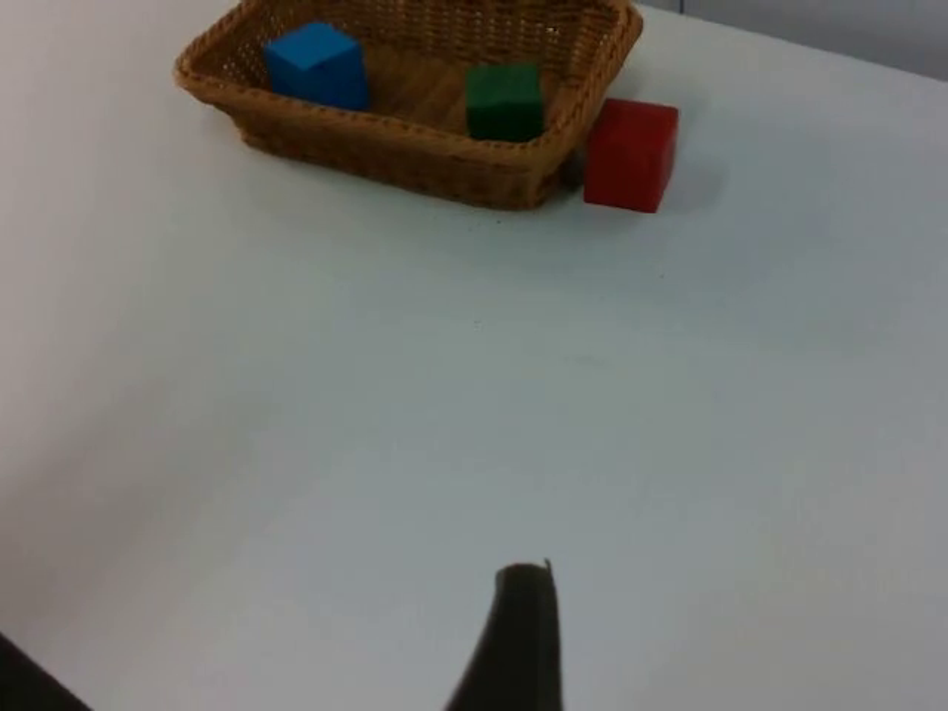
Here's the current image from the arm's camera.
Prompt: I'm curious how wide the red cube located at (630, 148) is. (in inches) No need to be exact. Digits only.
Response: 2

